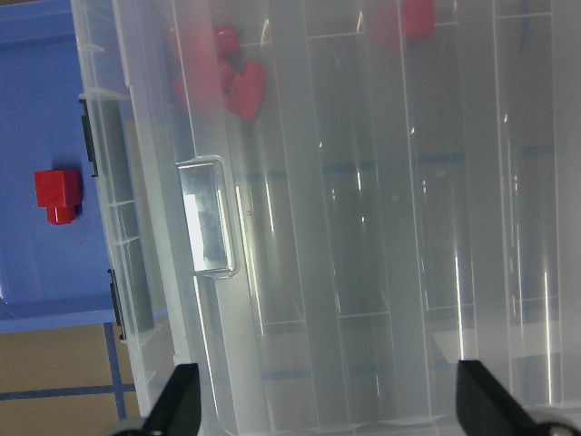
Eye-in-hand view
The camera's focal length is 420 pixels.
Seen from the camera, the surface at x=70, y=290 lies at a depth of 47.5 centimetres.
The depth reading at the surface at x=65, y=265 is 47.1 centimetres.
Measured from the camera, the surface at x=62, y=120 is 44.7 centimetres away.
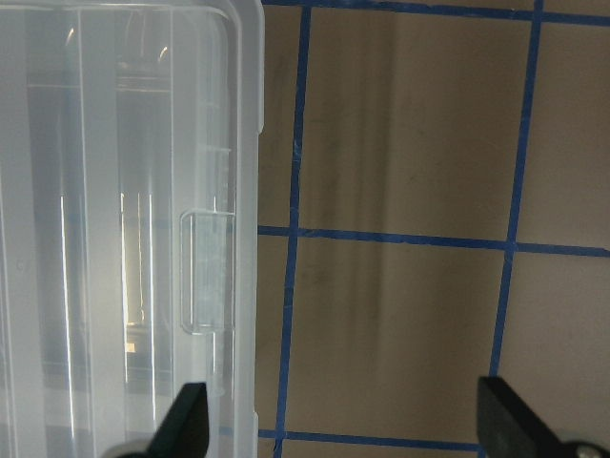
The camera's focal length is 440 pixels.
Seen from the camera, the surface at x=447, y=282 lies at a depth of 48.9 centimetres.
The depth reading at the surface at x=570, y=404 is 50.6 centimetres.
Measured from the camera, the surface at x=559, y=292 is 48.9 centimetres away.
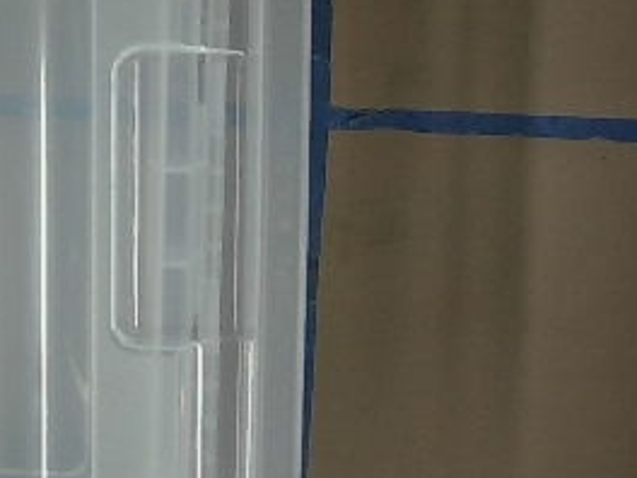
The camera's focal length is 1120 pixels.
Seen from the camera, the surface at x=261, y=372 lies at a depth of 34.4 centimetres.
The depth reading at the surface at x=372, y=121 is 49.3 centimetres.
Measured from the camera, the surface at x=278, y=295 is 33.8 centimetres away.
